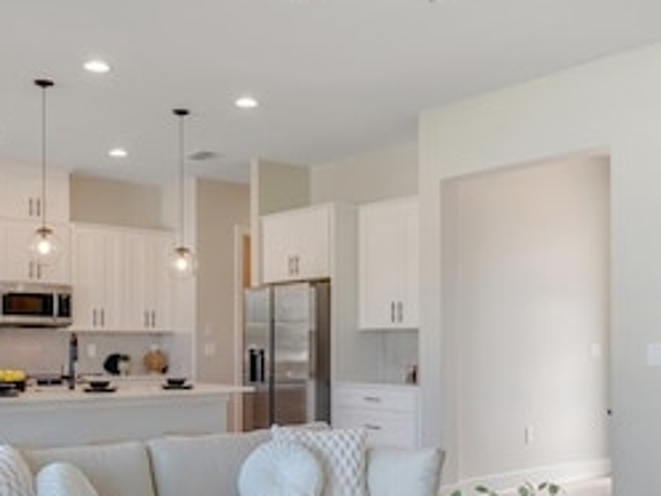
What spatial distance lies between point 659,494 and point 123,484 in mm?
3399

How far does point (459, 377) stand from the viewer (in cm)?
629

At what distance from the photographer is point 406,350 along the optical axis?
7345 millimetres

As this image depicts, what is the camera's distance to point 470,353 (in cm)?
642

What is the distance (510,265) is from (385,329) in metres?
1.19

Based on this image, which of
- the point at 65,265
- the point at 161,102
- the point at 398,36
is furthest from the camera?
the point at 65,265

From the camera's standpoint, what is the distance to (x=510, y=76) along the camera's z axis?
222 inches

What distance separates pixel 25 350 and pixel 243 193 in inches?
114

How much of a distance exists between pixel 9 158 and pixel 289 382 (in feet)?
11.3

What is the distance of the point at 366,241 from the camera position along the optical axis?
23.4 feet

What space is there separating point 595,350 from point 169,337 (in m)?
4.45

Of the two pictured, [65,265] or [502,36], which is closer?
[502,36]

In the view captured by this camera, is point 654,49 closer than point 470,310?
Yes

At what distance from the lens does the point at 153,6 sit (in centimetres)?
434

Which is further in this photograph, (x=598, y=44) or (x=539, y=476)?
(x=539, y=476)

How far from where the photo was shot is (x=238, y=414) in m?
7.72

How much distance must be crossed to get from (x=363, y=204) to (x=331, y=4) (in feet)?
11.0

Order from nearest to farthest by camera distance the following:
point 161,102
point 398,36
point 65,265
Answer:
point 398,36
point 161,102
point 65,265

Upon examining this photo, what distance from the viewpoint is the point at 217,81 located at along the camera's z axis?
5.55 m

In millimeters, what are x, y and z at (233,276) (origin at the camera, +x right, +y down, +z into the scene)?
(-1092, 334, 8777)

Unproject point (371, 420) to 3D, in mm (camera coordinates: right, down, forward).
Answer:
(342, 1489, 6750)

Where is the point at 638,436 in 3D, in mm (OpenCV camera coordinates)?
(1908, 1192, 5029)

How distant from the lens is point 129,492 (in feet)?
10.2
